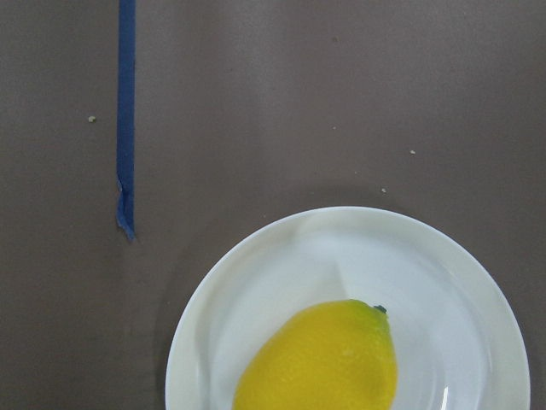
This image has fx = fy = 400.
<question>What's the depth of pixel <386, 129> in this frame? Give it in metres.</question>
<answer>~0.229 metres</answer>
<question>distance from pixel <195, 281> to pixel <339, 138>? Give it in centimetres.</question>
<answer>~11.6 centimetres</answer>
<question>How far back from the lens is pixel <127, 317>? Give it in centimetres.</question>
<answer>~22.3 centimetres</answer>
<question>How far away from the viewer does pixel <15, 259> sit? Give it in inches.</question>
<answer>~8.8 inches</answer>
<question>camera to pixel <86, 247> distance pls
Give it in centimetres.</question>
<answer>~22.4 centimetres</answer>
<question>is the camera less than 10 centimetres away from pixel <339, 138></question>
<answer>No</answer>
